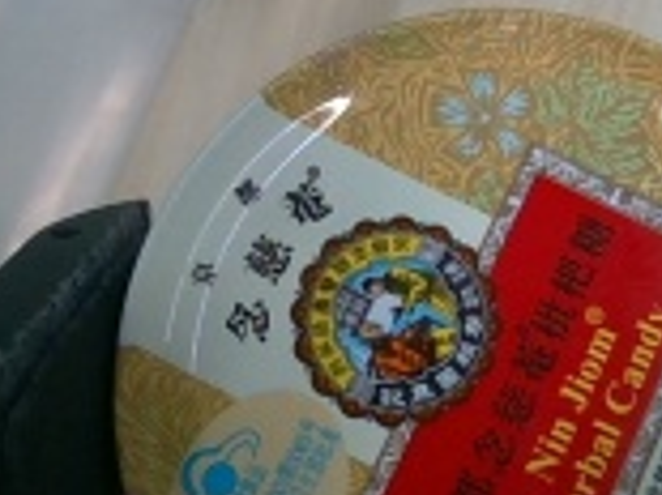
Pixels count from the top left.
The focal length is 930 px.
Pixel <117, 369> is at a depth of 3.3 in.
The segment joining pixel <373, 283> and pixel <642, 160> has a length of 1.0 in.
Pixel <642, 160> appears at a camera distance of 3.1 in.
Relative to the camera, pixel <527, 398> sits at a depth of 3.1 in.
Measured point to point, pixel <493, 232> and pixel <121, 49> are 6.3 in apart.
From the viewpoint of this photo, pixel <493, 232> is 3.1 in away.
In this photo, of pixel <373, 283> and pixel <121, 49>, the more distant one is pixel <121, 49>.
The actual distance between pixel <318, 279> and pixel <117, 369> is close to 0.8 in.
